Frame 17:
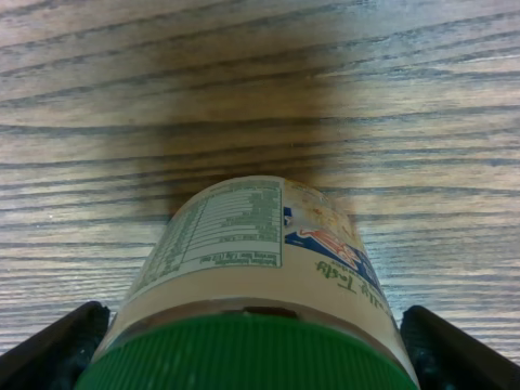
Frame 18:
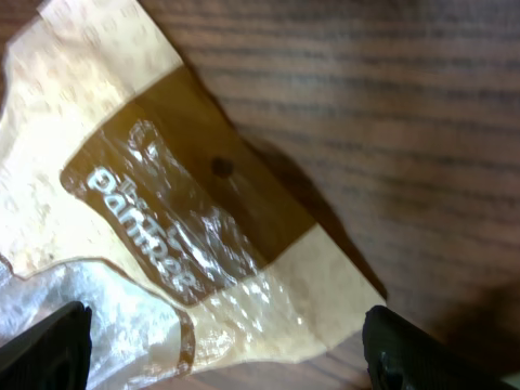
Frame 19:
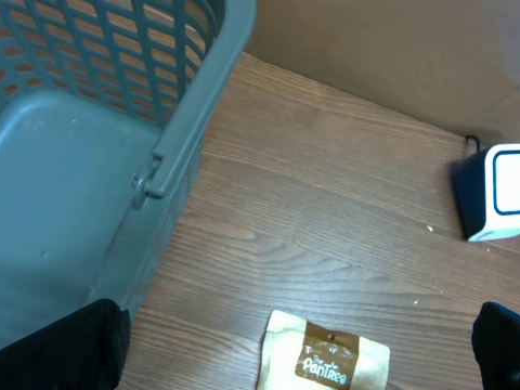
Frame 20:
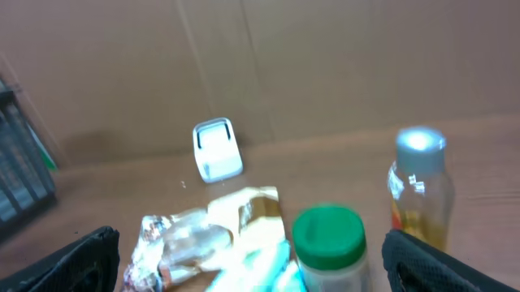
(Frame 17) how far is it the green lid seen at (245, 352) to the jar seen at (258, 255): 2.2 cm
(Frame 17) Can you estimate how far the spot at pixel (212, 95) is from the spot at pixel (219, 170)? 2.3 cm
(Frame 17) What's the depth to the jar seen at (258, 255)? 7.2 cm
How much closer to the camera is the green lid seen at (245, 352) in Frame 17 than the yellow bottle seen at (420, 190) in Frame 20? 14.1 cm
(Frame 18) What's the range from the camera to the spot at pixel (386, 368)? 8.5 cm
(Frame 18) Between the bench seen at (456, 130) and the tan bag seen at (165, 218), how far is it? 9.3 cm
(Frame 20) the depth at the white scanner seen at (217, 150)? 54.3 cm
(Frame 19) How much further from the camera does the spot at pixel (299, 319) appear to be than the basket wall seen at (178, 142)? 25.0 cm
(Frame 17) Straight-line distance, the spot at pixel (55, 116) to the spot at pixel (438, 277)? 13.6 cm
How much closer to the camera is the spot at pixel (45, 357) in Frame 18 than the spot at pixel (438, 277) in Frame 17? 5.3 cm
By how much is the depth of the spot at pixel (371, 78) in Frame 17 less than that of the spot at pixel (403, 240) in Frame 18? 2.3 cm
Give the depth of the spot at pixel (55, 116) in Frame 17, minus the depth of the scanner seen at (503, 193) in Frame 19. -32.4 cm
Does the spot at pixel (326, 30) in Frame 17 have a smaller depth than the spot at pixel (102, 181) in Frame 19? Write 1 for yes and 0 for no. 1
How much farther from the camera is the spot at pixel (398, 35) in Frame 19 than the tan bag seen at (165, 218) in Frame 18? 30.9 cm
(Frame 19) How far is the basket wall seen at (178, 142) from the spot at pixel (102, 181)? 30.4 cm
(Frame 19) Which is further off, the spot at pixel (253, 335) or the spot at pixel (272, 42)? The spot at pixel (272, 42)
